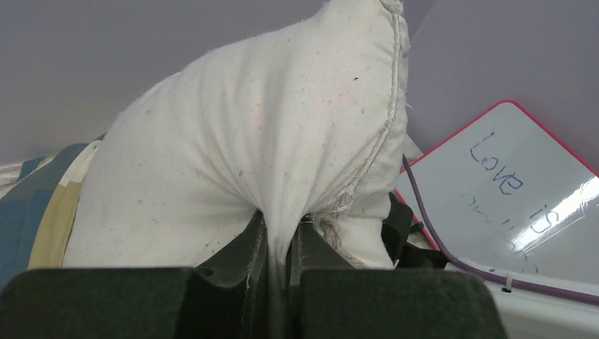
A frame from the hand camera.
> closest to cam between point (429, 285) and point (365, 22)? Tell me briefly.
Closer: point (429, 285)
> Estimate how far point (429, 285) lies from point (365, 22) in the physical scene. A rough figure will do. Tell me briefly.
About 16 cm.
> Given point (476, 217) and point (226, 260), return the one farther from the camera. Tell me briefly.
Point (476, 217), by depth.
